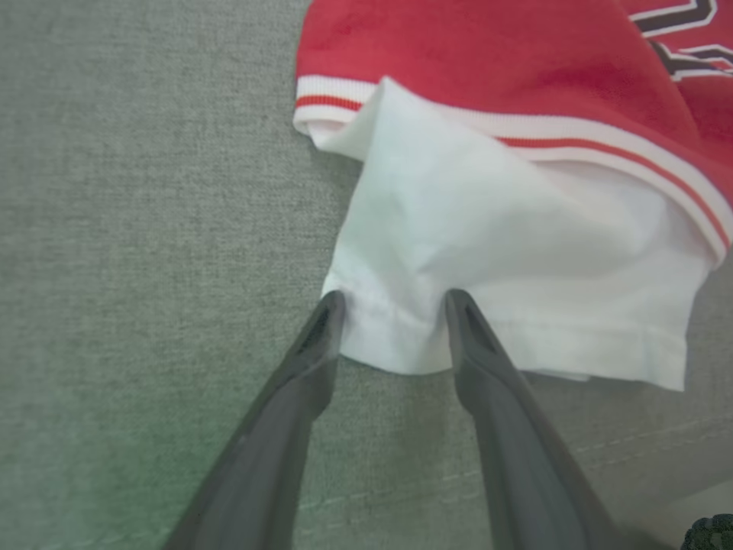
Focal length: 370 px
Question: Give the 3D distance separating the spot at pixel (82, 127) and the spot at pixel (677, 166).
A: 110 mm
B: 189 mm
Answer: B

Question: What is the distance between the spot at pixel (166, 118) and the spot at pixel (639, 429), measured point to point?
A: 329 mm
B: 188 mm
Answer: B

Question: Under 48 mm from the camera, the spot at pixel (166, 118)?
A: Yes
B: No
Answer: B

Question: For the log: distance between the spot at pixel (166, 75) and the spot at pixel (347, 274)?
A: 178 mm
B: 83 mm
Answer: B

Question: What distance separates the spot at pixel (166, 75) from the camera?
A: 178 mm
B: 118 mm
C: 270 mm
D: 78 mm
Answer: B

